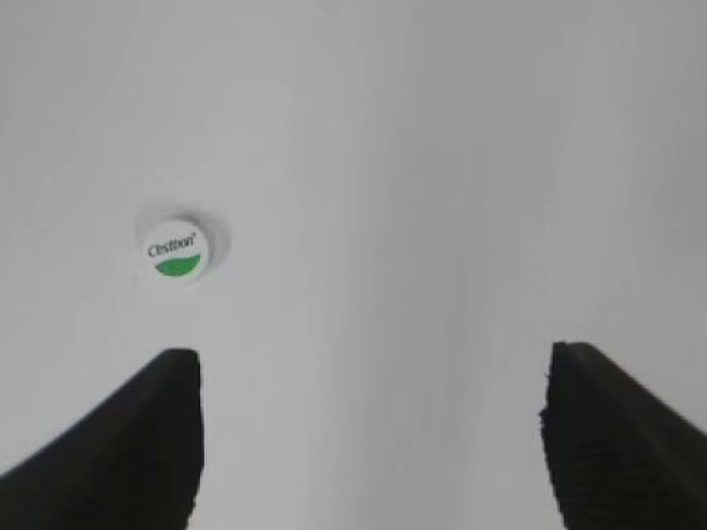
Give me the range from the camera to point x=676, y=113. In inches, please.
The depth is 13.3 in.
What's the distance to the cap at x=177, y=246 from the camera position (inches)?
The cap at x=177, y=246 sits about 12.7 in away.
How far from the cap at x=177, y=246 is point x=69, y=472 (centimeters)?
24.7 cm or so.
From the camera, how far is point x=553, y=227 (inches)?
It's about 13.3 in away.
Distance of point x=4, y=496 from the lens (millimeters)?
Somewhere near 78 mm.
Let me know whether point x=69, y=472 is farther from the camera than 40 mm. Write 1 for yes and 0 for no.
1
